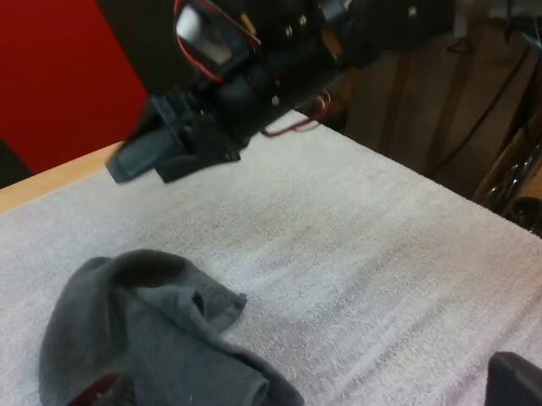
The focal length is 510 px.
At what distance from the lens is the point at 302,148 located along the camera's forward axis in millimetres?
663

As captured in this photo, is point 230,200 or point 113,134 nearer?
point 230,200

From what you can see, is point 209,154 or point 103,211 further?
point 103,211

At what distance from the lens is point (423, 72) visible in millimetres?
963

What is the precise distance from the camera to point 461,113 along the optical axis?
95.3 cm

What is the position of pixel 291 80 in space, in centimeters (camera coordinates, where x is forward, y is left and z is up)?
(38.2, -0.8, 9.7)

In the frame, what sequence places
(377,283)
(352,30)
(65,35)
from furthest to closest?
1. (65,35)
2. (377,283)
3. (352,30)

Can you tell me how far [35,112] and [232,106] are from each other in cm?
91.1

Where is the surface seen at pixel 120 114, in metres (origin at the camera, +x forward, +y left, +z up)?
(1.279, 0.395, 0.241)

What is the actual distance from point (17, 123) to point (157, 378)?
0.924 metres

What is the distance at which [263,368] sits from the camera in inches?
16.35

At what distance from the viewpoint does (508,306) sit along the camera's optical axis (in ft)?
1.645

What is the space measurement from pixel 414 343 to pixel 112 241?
0.315 m

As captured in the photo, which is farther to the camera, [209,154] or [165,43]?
[165,43]

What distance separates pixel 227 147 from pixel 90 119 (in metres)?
0.933

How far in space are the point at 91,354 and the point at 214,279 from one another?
0.446 feet

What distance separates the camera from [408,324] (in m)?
0.482

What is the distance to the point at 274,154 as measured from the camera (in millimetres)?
651

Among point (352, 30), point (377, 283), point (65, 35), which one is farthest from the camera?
point (65, 35)

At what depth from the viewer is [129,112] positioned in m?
1.291

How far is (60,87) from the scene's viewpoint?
113.7cm

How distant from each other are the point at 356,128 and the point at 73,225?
0.736 m

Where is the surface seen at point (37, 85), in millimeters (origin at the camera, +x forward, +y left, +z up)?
(1102, 516, 268)
